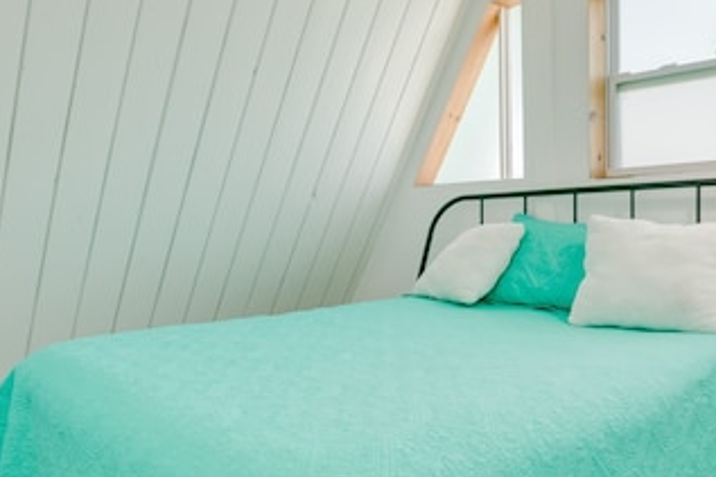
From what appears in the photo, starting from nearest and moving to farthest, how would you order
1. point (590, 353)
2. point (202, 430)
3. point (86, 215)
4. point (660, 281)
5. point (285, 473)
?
point (285, 473) < point (202, 430) < point (590, 353) < point (660, 281) < point (86, 215)

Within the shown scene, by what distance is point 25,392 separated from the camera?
5.52 ft

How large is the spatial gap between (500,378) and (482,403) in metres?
0.19

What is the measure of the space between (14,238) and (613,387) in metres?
1.97

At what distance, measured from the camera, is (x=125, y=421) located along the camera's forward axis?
1332mm

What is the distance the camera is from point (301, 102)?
275 cm

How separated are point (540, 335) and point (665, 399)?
0.49 metres

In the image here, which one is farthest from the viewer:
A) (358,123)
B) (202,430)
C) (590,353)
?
(358,123)

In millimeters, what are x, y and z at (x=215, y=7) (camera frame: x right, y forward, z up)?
(-492, 2301, 793)

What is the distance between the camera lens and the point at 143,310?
2868mm

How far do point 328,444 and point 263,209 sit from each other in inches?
76.6

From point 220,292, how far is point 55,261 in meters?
0.81

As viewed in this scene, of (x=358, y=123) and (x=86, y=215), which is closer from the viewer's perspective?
(x=86, y=215)

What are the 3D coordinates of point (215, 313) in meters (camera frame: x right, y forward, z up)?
(-0.67, 3.15, -0.35)

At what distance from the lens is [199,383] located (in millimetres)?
1469

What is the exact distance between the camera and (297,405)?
130cm

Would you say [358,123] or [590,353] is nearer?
[590,353]

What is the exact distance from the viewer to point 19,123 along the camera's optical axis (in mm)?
2129

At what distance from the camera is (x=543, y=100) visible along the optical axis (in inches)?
112

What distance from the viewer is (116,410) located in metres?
1.39

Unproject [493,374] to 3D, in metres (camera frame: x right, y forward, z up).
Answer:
(0.30, 1.53, -0.30)

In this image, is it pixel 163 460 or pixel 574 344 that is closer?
pixel 163 460

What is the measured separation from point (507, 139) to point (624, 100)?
60 cm
